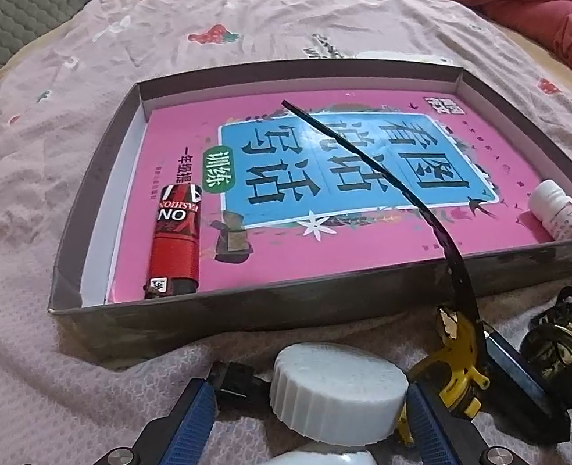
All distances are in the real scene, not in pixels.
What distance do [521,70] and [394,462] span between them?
22.56 inches

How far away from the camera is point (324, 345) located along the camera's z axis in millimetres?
137

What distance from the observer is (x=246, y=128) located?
0.255 meters

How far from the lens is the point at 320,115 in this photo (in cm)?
26.6

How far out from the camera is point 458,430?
0.076 meters

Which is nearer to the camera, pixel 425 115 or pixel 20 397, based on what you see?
pixel 20 397

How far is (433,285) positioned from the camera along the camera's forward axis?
13.8 centimetres

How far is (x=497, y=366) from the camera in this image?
0.124 metres

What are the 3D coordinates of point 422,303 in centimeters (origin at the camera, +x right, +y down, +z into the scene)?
(6.1, 3.1, 14.9)

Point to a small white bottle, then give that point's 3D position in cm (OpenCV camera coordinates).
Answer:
(561,213), at (15.5, -1.8, 16.1)

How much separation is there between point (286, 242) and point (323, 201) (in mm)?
35

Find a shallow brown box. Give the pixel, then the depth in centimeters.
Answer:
(181, 315), 12.5 centimeters

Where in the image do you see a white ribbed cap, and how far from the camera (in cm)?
[338, 399], 10.1 cm

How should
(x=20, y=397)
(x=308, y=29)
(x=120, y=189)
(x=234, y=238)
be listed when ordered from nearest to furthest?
1. (x=20, y=397)
2. (x=234, y=238)
3. (x=120, y=189)
4. (x=308, y=29)

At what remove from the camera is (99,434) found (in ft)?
0.356

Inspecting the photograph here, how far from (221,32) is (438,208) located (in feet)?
1.364

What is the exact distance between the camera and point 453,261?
11.5cm

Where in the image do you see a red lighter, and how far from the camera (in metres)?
(175,248), 0.160 metres

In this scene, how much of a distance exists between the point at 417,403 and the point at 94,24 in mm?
763

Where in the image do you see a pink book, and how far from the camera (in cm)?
(367, 219), 18.5 cm

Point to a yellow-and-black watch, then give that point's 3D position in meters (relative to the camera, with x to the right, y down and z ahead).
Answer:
(460, 370), at (0.064, 0.049, 0.114)

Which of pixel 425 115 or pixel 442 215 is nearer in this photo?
pixel 442 215

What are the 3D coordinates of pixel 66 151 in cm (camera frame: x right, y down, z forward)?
(-17.9, -7.2, 25.0)
